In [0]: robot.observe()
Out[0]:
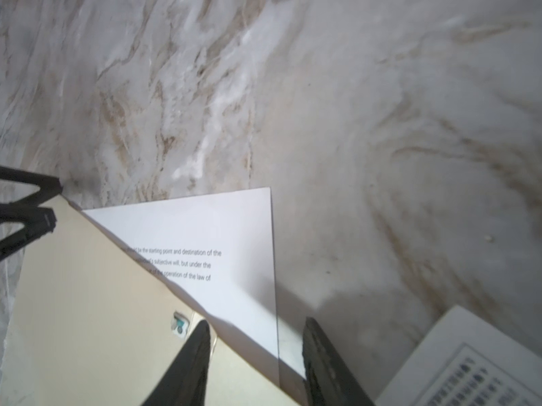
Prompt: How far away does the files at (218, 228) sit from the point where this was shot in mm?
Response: I'd say 122 millimeters.

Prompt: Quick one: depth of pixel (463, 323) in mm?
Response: 78 millimeters from the camera.

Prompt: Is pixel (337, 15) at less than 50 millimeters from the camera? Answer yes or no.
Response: no

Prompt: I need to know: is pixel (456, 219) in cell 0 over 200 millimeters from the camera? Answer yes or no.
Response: no

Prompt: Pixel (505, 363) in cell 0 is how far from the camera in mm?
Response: Roughly 74 millimeters.

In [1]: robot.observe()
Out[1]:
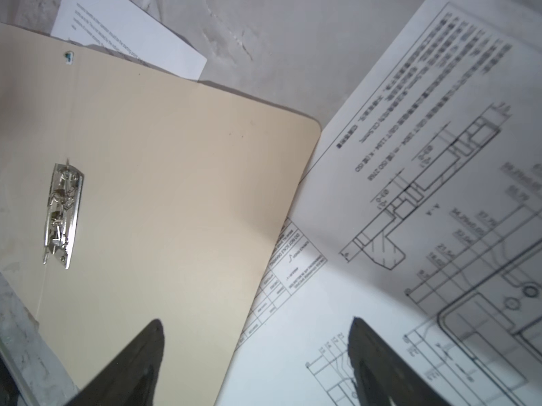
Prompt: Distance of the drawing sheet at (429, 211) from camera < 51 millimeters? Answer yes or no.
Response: no

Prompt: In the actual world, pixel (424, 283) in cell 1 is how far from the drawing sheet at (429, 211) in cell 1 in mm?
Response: About 31 millimeters.

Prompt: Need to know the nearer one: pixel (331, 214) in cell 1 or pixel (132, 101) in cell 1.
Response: Closer: pixel (331, 214) in cell 1

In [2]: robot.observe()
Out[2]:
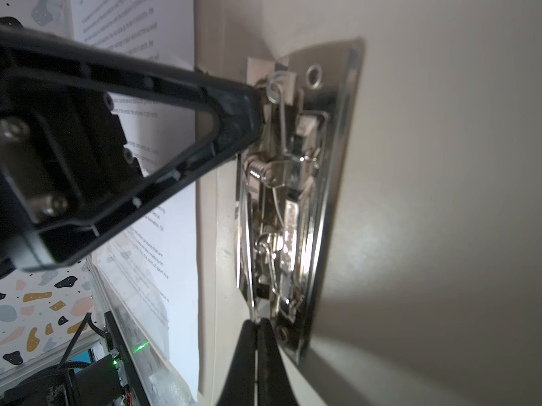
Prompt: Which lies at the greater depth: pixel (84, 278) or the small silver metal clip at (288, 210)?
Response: That's pixel (84, 278).

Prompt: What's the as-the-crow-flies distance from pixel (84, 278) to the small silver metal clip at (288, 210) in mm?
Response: I get 723 millimeters.

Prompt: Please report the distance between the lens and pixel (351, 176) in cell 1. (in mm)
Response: Depth: 120 millimeters.

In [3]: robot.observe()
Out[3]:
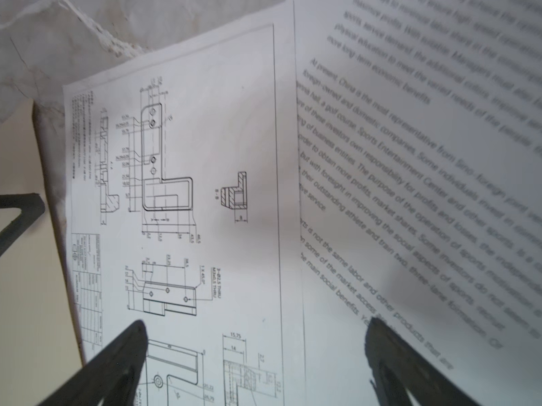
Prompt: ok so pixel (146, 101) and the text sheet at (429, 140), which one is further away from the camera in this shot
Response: The more distant is pixel (146, 101).

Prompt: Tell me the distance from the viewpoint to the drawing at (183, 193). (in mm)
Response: I'd say 150 millimeters.

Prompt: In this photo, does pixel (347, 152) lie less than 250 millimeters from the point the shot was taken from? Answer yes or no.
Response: yes

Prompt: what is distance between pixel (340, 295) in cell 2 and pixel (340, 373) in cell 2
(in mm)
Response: Roughly 28 millimeters in a straight line.

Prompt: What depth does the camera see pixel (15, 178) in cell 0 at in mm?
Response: Somewhere near 180 millimeters.

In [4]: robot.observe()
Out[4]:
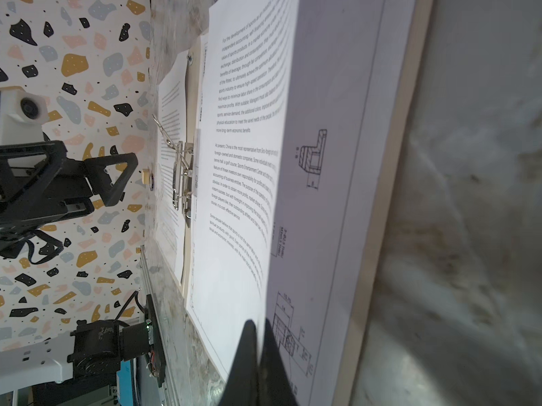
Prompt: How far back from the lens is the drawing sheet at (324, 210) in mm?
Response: Around 114 millimeters.

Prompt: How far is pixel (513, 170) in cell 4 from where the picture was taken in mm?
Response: It's roughly 65 millimeters from the lens.

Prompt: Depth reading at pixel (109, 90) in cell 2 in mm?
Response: Around 63 millimeters.

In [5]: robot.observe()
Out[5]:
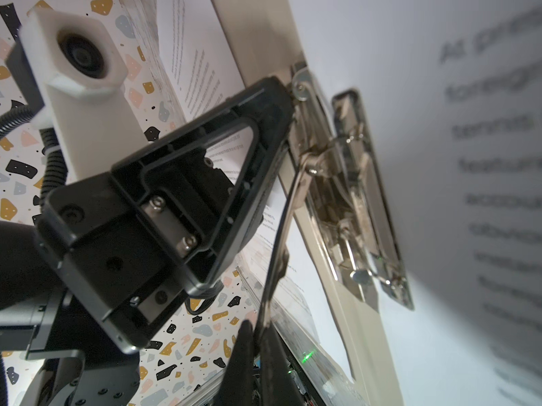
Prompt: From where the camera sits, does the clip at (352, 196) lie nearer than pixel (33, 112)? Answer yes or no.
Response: yes

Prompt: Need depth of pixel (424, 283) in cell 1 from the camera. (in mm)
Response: The camera is 110 millimeters from pixel (424, 283) in cell 1.

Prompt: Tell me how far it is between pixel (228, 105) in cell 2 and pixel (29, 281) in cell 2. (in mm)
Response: That's roughly 707 millimeters.

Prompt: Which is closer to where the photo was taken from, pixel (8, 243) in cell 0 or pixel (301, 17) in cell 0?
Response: Going with pixel (301, 17) in cell 0.

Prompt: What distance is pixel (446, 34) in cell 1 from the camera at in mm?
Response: Around 102 millimeters.

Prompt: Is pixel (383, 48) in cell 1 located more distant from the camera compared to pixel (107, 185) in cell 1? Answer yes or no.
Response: no

